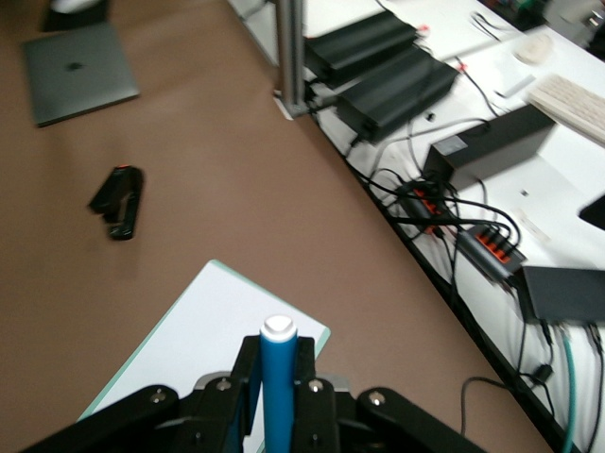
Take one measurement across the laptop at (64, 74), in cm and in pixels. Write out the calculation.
Real size ≈ 20.7 cm
Edge pixels: (29, 86), (124, 56)
Size in the image = √((124 − 29)² + (86 − 56)²) = 100 px
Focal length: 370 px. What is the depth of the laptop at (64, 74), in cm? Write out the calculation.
Depth = focal length × real size / size in the image = 370 × 20.7 / 100 = 76.6 cm
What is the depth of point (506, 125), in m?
0.638
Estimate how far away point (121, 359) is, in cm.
50.7
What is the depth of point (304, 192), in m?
0.656
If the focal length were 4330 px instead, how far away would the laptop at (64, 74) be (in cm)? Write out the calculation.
Depth = focal length × real size / size in the image = 4330 × 20.7 / 100 = 896.3 cm
